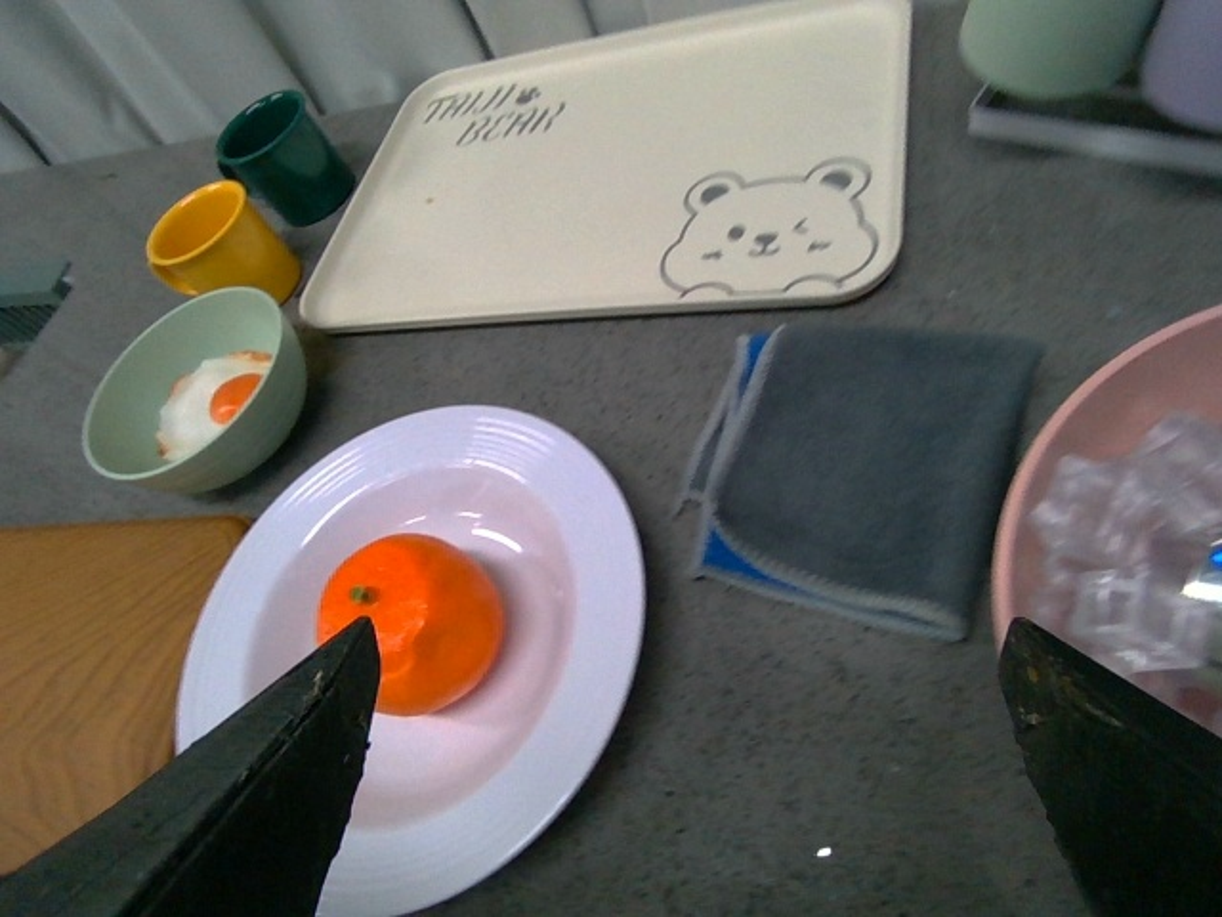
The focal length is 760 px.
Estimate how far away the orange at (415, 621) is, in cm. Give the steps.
Actual size ≈ 7.4 cm
Opposite edges: (353, 552), (472, 686)
Apparent size = √((472 - 353)² + (686 - 552)²) = 179 px
Depth = focal length × actual size / apparent size = 760 × 7.4 / 179 = 31.4 cm
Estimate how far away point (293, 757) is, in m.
0.077
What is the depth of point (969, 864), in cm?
24.4
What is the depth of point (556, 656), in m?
0.317
